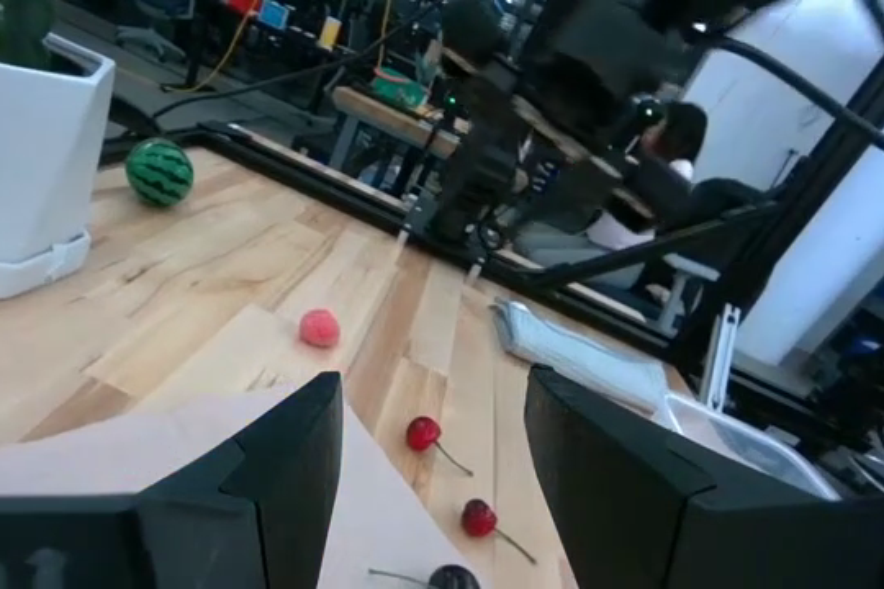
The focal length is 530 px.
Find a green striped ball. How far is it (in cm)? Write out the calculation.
Position in the image: (159, 172)
Opposite edges: (159, 139), (159, 206)
Size in pixels = 206 - 139 = 67 px
Real size ~ 6.4 cm
Distance from the camera = focal length * real size / size in pixels = 530 * 6.4 / 67 = 50.6 cm
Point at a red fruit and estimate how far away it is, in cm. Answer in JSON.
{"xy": [320, 328], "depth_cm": 41.7}
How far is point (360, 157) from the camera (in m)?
2.170
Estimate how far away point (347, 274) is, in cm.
56.1
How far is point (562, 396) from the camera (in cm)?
8.9
